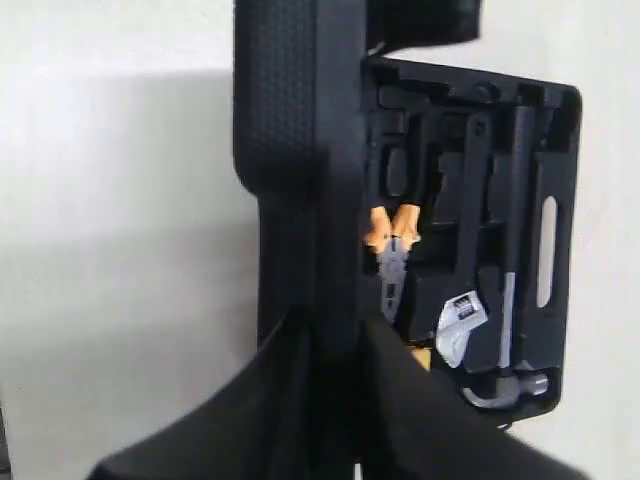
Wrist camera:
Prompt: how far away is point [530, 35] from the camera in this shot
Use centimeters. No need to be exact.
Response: 40

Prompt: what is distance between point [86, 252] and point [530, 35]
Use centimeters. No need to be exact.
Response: 37

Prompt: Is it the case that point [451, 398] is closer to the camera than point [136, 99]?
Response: yes

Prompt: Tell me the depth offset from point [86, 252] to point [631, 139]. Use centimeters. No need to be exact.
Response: 20

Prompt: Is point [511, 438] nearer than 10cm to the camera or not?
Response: yes

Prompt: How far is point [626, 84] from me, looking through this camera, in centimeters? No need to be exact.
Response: 46

